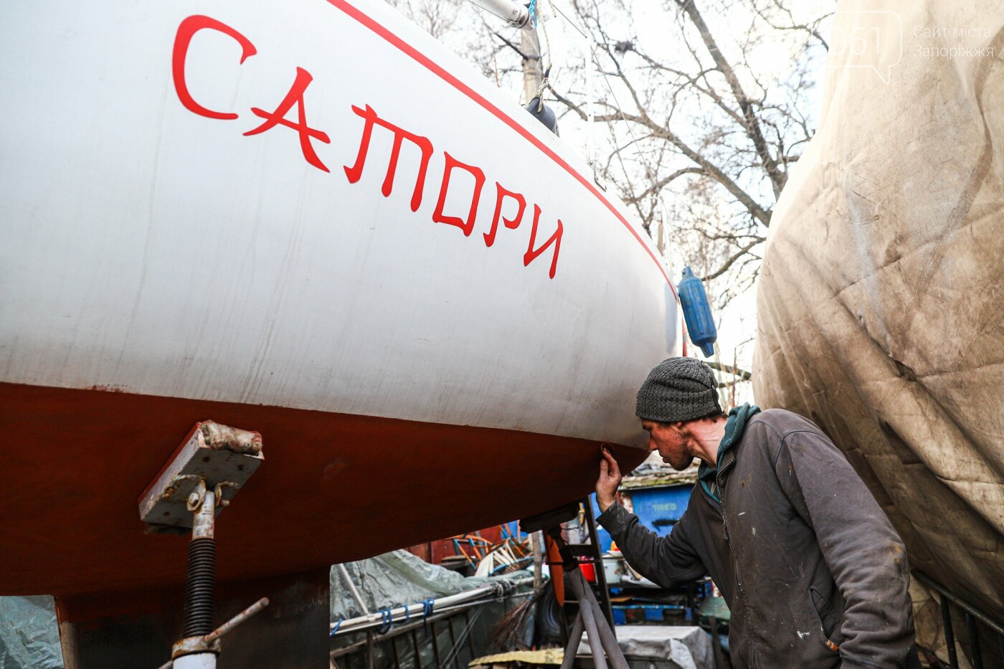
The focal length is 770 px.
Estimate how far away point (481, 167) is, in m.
1.692
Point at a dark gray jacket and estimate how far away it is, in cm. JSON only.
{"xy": [788, 553], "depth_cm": 185.8}
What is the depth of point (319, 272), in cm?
141.9
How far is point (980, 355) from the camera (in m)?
1.765
